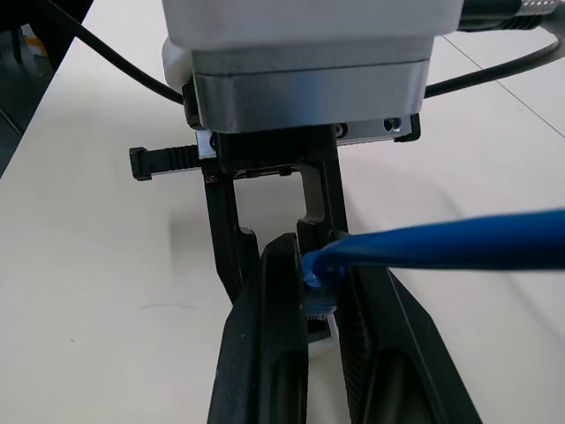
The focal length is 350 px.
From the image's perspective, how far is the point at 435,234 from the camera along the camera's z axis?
5.1cm

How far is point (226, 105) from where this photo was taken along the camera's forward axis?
72 mm

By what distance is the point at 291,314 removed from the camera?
6.5 centimetres

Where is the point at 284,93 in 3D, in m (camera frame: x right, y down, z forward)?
(0.001, -0.025, 0.072)

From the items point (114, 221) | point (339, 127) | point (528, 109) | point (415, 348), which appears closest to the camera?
point (415, 348)

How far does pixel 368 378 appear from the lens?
63 mm

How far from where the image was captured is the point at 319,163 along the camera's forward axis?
0.396ft

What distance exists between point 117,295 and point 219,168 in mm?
89

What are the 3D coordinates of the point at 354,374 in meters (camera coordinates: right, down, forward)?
(0.015, 0.033, 0.070)

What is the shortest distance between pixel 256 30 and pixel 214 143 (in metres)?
0.054

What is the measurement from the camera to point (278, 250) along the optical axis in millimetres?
80

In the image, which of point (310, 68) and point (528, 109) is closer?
point (310, 68)

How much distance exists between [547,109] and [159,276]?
0.350 m

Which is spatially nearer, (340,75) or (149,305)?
(340,75)

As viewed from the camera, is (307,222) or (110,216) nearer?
(307,222)

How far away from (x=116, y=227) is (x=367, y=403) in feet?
0.514

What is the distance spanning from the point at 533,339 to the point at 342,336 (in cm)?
15.3

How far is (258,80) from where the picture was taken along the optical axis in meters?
0.070

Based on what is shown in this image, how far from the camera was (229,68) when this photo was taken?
2.66 inches

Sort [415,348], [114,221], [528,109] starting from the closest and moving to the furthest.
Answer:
[415,348] → [114,221] → [528,109]

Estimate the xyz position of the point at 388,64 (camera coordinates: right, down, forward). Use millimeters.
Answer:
(23, -31, 72)

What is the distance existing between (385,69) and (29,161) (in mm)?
217

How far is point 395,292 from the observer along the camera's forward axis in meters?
0.070
